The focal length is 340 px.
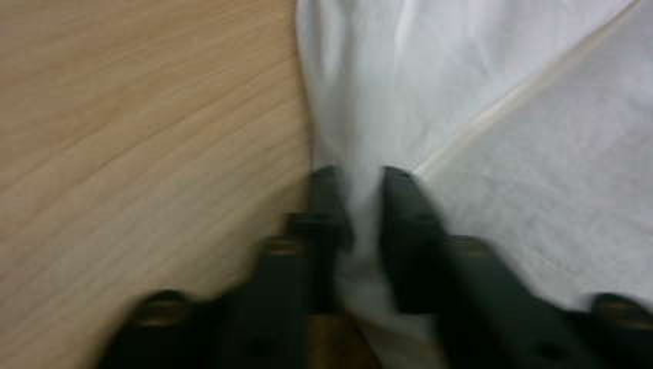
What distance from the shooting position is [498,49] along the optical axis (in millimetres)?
167

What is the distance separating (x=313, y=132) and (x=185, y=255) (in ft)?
0.194

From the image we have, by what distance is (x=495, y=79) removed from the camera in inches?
6.40

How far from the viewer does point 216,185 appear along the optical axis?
11.8 cm

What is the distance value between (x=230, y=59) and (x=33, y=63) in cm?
7.4

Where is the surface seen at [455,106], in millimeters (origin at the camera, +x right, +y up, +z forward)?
(58, 35, 150)

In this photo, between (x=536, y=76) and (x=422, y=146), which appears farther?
(x=536, y=76)

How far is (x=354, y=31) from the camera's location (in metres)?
0.142

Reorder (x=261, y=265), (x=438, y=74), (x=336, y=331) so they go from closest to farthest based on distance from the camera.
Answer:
(x=261, y=265)
(x=336, y=331)
(x=438, y=74)

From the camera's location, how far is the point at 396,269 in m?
0.078

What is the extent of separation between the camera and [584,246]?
12.6 centimetres

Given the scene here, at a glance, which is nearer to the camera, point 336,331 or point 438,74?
point 336,331

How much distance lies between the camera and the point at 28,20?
134 millimetres

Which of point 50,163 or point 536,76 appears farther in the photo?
point 536,76

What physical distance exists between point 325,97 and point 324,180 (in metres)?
0.042

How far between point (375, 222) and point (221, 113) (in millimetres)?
74

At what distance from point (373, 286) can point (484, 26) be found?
14.9cm

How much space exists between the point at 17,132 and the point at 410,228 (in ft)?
0.450

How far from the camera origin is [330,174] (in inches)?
4.04

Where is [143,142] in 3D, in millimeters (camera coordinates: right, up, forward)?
(-66, 15, 121)

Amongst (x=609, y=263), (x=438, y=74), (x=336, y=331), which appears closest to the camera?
(x=336, y=331)

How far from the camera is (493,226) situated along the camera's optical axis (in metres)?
0.125

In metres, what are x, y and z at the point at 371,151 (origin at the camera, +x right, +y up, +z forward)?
(0.015, 0.011, 0.109)
